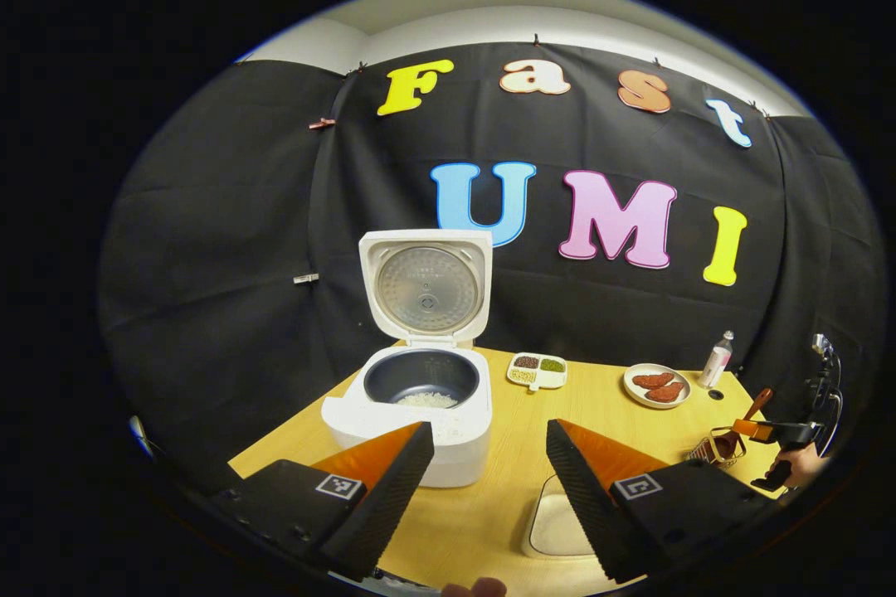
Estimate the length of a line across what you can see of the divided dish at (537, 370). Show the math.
Physical size ~ 16.5 cm
Edge pixels: (506, 369), (567, 376)
Size in pixels = sqrt((567 - 506)**2 + (376 - 369)**2) = 61 px
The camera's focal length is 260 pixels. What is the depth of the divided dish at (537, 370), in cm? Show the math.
Distance = focal length * physical size / size in pixels = 260 * 16.5 / 61 = 70.3 cm
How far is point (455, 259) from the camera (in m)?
0.45
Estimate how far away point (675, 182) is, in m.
0.57
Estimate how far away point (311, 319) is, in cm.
88.7
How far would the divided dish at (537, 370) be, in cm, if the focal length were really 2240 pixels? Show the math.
Distance = focal length * physical size / size in pixels = 2240 * 16.5 / 61 = 605.9 cm
